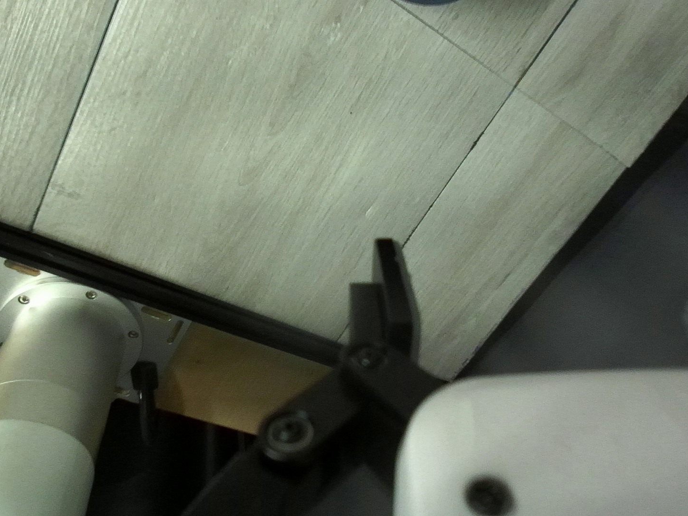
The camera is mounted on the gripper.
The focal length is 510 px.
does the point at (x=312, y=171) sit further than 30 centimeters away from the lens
Yes
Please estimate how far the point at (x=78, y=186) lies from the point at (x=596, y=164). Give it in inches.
18.6 inches
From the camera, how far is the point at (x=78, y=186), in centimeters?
41.7 centimeters
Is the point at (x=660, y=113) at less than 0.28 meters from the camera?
No
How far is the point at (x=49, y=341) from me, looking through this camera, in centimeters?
38.8 centimeters
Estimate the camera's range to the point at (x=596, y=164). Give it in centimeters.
50.4 centimeters
